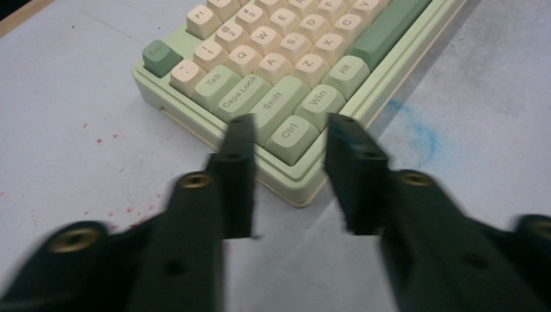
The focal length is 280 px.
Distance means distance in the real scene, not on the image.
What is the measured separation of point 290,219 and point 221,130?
0.192 ft

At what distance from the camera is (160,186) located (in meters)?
0.168

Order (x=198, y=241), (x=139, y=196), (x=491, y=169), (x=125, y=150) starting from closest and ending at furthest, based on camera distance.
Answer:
1. (x=198, y=241)
2. (x=491, y=169)
3. (x=139, y=196)
4. (x=125, y=150)

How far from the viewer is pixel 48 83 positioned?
0.243m

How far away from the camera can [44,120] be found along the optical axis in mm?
219

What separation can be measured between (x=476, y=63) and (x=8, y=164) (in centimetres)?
32.1

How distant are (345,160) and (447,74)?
122 millimetres

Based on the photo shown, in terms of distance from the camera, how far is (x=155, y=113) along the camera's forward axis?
200 millimetres

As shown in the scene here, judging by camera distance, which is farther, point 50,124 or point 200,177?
point 50,124

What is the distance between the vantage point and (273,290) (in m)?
0.129

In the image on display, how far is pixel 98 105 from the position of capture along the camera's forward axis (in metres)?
0.216

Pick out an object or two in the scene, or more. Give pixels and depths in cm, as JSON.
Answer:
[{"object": "Ctrl key", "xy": [291, 131], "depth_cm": 13.5}]

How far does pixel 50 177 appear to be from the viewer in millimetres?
189

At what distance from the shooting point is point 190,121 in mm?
164

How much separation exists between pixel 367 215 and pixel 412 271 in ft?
0.079

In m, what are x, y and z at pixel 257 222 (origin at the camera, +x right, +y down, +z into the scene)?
(-0.009, 0.034, 0.146)

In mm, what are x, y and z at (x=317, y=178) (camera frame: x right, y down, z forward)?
(20, 11, 137)

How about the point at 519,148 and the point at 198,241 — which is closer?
the point at 198,241
